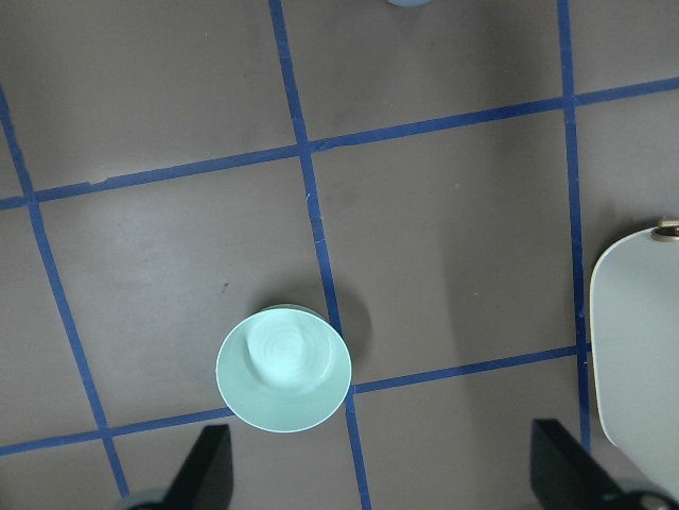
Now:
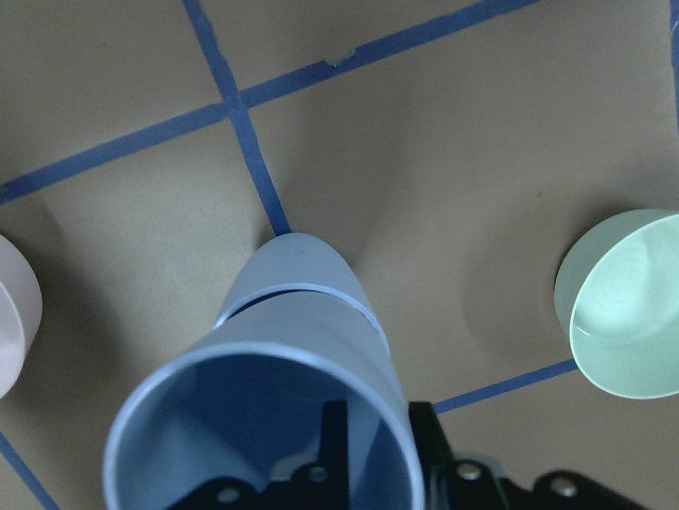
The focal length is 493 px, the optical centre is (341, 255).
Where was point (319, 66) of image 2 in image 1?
[85, 184]
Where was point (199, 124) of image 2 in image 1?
[8, 207]
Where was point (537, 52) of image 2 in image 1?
[220, 198]
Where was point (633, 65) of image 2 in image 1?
[282, 214]
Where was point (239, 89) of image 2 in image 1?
[34, 190]
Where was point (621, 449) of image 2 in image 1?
[297, 481]
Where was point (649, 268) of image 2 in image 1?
[303, 345]
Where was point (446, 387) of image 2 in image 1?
[164, 408]
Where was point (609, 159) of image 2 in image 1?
[271, 269]
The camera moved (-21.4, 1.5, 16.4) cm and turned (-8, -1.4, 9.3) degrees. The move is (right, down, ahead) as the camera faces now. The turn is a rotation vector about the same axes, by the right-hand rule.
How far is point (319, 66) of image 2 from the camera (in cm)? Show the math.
Match in image 1: (85, 184)
Lens distortion: small
Corrected for the turn = (85, 184) rotated by (8, 1.4, -9.3) degrees = (80, 156)
Disparity in x = 80 − 319 = -239 px
Pixels from centre = 80 − 341 = -261 px
Depth = (focal length × move right − pixels from centre × move ahead) / disparity = (493 × (-21.4) − (-261) × 16.4) / (-239) = (-10550.2 − (-4280.4)) / (-239) = -6269.8 / (-239) = 26.2 cm
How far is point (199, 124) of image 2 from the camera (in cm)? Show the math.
Match in image 1: (8, 207)
Lens distortion: small
Corrected for the turn = (8, 207) rotated by (8, 1.4, -9.3) degrees = (11, 192)
Disparity in x = 11 − 199 = -188 px
Pixels from centre = 11 − 341 = -330 px
Depth = (focal length × move right − pixels from centre × move ahead) / disparity = (493 × (-21.4) − (-330) × 16.4) / (-188) = (-10550.2 − (-5412)) / (-188) = -5138.2 / (-188) = 27.3 cm
